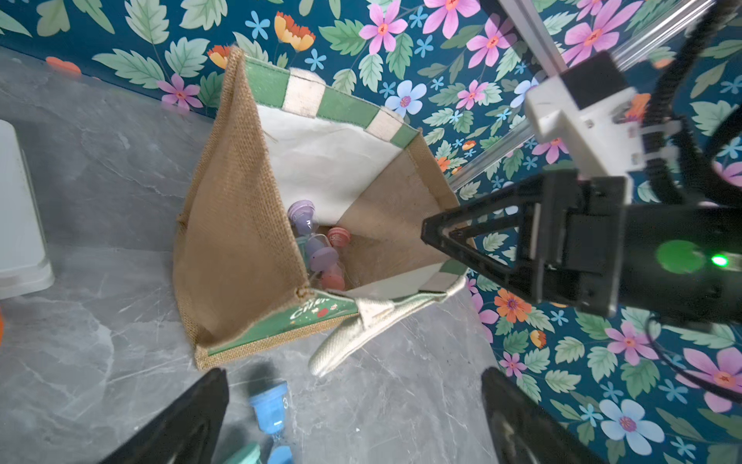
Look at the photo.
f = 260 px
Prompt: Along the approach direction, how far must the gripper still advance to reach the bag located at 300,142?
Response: About 23.9 centimetres along the axis.

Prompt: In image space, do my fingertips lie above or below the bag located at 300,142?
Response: In the image, the fingertips are below the bag located at 300,142.

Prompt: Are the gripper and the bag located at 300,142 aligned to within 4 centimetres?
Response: No

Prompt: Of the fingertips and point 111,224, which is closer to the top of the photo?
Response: Point 111,224 is nearer the top of the photo than the fingertips.

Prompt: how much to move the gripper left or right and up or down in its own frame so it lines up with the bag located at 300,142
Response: Shift 6.6 centimetres to the left and 4.2 centimetres up.

